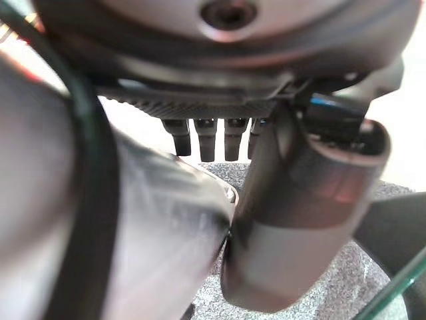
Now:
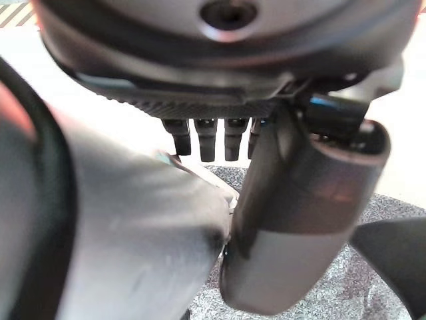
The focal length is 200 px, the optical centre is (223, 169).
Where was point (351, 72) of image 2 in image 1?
on the gripper
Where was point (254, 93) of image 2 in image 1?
on the gripper
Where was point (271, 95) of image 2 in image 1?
on the gripper
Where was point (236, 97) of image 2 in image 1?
on the gripper
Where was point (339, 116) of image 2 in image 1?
on the gripper
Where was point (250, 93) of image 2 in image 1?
on the gripper
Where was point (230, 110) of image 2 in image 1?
on the gripper
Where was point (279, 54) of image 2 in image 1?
on the gripper
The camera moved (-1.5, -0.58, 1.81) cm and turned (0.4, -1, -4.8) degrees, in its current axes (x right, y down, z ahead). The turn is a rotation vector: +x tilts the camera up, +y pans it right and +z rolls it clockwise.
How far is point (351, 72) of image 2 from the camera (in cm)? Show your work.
Same point in image 1: it moves with the camera, so can't triangulate
Estimated depth ≈ 5.2 cm
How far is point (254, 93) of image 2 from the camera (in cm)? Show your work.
Same point in image 1: it moves with the camera, so can't triangulate
Estimated depth ≈ 6.1 cm
